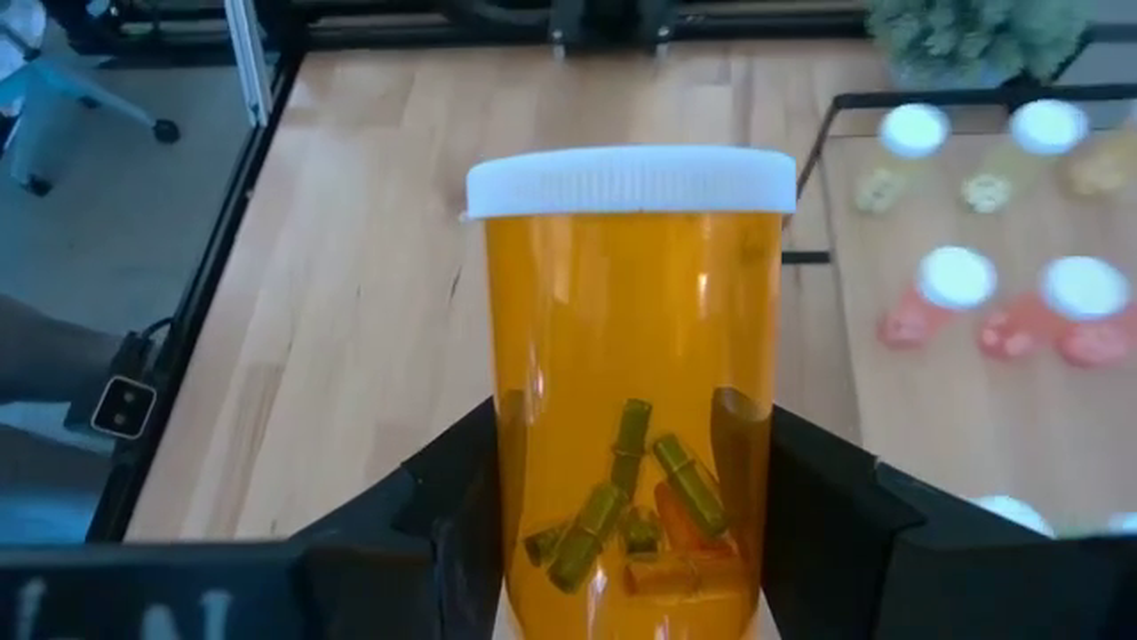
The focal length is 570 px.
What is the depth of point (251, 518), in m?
0.439
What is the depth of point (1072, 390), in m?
0.271
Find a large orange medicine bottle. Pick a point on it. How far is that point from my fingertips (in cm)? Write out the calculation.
Where the fingertips would meet: at (621, 414), depth ≈ 10.9 cm
Large orange medicine bottle: at (633, 356), depth ≈ 7.2 cm
Ahead = object depth - fingertip depth = 7.2 - 10.9 = -3.7 cm
Right of the fingertips ≈ -0.2 cm
Down from the fingertips ≈ -1.4 cm
Distance = √(ahead² + right² + down²) = √((-3.7)² + (-0.2)² + (-1.4)²) = 4.0 cm
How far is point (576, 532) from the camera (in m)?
0.075
